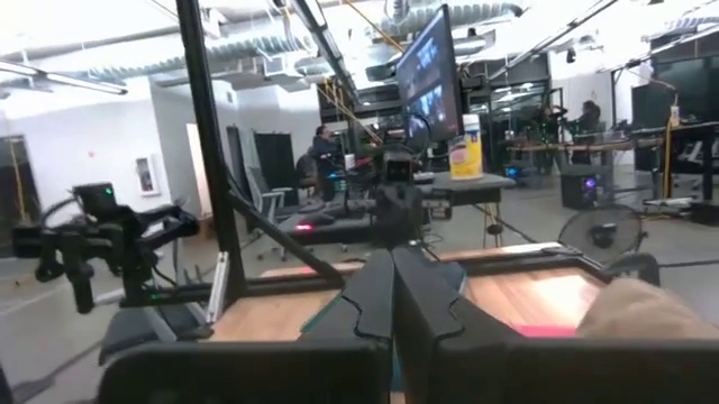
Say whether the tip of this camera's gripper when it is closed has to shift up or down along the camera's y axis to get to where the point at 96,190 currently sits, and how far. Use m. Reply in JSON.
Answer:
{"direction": "up", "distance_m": 0.049}

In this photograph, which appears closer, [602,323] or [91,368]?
[602,323]

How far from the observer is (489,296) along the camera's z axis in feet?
2.154

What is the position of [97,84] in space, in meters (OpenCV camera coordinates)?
(-3.409, -1.584, 4.751)

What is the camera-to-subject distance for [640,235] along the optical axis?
2576 millimetres

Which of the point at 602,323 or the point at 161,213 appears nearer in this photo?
the point at 602,323

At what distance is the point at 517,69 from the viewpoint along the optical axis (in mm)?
5361

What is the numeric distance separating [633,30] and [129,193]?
7.101 meters

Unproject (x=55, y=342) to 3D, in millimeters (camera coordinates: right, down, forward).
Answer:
(-2251, 1033, 2704)

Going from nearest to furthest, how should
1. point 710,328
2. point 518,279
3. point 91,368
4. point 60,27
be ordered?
point 710,328
point 518,279
point 91,368
point 60,27

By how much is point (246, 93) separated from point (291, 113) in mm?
704

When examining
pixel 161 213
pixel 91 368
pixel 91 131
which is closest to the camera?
pixel 161 213

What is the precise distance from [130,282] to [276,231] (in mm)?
363

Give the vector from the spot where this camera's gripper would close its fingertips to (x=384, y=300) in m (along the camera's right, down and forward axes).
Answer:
(-0.005, 0.001, -0.036)

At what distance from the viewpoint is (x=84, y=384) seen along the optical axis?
209.3cm

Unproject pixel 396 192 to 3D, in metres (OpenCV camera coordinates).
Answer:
(0.064, -0.020, 0.593)

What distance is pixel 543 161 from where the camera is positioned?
5.329 m

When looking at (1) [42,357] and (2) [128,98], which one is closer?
(1) [42,357]

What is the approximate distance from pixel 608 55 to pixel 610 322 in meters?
6.066

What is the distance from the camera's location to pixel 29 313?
3418mm

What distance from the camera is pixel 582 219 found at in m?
2.721

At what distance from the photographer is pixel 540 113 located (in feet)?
17.294

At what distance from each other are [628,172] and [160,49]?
598.7 cm

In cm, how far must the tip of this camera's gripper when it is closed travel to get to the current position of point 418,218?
48.5

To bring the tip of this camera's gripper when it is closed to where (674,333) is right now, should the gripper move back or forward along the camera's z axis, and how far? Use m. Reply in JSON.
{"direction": "forward", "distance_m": 0.170}

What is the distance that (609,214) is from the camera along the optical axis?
271.3 cm

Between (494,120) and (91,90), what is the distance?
221.68 inches
